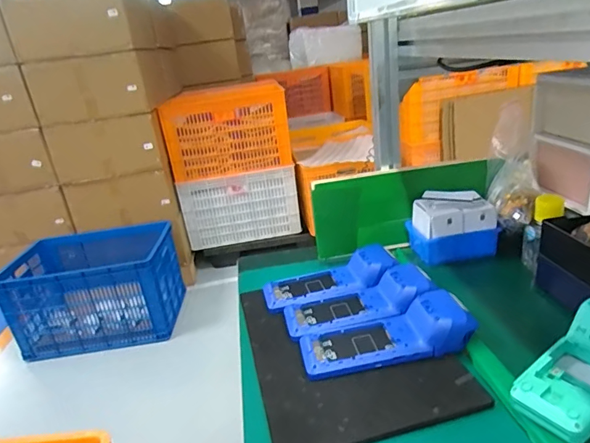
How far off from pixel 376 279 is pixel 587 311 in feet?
0.94

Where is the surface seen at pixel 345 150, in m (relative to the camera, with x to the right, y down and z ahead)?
(0.313, -0.435, 2.706)

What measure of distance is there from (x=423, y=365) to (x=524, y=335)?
0.787 ft

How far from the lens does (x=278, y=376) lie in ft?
1.87

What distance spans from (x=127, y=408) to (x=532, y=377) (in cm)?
214.0

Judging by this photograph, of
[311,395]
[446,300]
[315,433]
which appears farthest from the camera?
[446,300]

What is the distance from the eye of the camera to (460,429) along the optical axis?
1.519ft

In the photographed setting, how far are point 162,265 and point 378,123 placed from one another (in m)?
1.55

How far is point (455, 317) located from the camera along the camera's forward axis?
0.55m

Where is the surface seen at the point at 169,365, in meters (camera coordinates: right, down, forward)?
(-0.609, 0.697, 2.139)

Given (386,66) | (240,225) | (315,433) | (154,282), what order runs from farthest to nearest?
(240,225) > (154,282) > (386,66) > (315,433)

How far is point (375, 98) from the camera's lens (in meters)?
0.79

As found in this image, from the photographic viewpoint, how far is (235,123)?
230.6 centimetres

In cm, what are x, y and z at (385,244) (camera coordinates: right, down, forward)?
(17.4, 4.4, 84.2)

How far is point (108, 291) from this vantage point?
6.692ft

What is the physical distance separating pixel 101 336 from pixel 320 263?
1.63 m

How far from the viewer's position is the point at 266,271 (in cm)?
86.1

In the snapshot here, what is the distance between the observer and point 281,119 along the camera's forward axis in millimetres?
2318

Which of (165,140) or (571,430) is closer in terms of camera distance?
(571,430)

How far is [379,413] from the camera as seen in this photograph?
492mm

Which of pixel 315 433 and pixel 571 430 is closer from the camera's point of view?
pixel 571 430

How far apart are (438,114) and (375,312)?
2.05 meters

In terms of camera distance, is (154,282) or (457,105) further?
(457,105)
